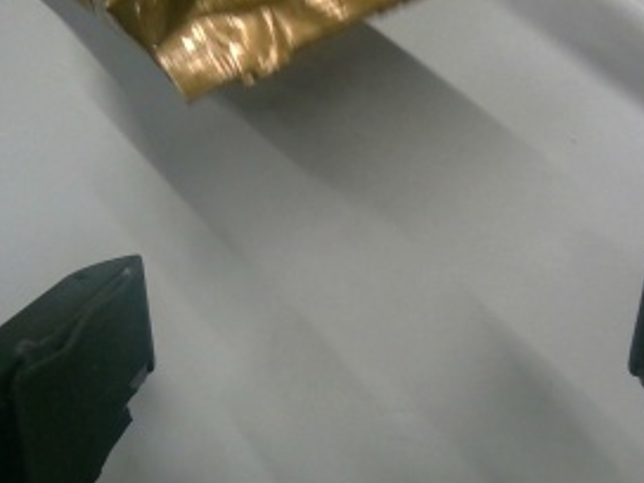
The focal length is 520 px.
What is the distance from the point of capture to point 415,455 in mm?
114

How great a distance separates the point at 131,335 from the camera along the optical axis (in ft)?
0.269

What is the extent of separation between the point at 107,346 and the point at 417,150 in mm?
103

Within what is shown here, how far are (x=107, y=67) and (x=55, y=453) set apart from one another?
129 millimetres

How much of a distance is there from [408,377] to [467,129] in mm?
76

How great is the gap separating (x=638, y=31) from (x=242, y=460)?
7.16 inches

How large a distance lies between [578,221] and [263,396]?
0.096 m

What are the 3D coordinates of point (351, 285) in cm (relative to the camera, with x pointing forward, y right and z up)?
(13.1, 0.8, -1.1)

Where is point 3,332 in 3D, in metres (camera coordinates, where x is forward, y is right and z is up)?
(0.066, -0.040, -0.012)

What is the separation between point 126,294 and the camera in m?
0.080

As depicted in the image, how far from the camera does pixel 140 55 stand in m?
0.162

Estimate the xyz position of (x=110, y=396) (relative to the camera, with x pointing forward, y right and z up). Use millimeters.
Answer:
(76, -31, -23)

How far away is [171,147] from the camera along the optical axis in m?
0.148

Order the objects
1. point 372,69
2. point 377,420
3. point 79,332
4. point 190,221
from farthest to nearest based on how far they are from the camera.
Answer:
1. point 372,69
2. point 190,221
3. point 377,420
4. point 79,332

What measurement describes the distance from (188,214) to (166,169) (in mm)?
16

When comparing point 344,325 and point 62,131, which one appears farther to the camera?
point 62,131

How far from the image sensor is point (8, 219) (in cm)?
13.8

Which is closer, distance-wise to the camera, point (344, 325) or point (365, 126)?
point (344, 325)

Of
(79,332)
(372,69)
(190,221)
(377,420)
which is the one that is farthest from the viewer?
(372,69)

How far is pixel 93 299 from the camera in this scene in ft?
0.239

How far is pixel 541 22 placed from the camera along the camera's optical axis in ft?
0.562

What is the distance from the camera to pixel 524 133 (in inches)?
5.97

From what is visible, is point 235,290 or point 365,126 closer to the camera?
point 235,290
